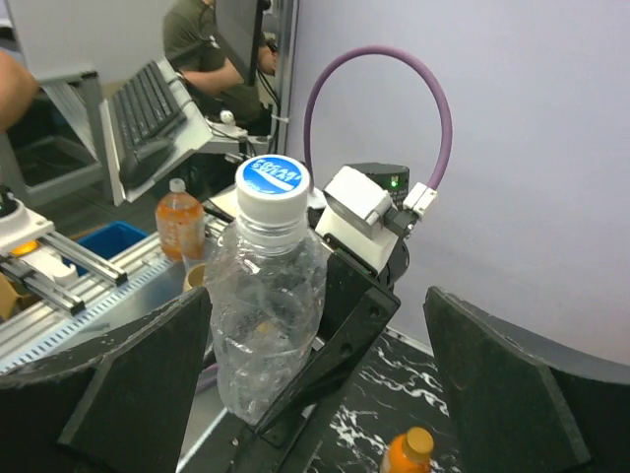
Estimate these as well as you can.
I'd like to know the width of the blue label.
=> approximately 2.3 cm
Do you think the blue label or the short orange bottle at (408, 455) is closer to the camera?
=> the blue label
